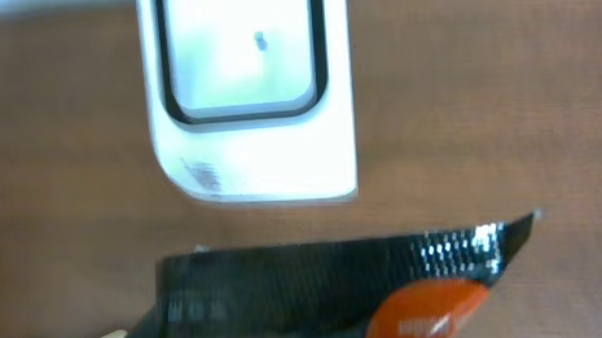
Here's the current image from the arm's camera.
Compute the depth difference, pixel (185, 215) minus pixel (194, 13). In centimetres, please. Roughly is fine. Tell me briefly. 6 cm more distance.
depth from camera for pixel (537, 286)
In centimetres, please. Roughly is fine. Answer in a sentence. It's 21 cm away.
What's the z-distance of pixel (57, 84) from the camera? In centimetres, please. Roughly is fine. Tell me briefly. About 27 cm.
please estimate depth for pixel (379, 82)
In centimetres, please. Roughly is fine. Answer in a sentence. The depth is 24 cm.
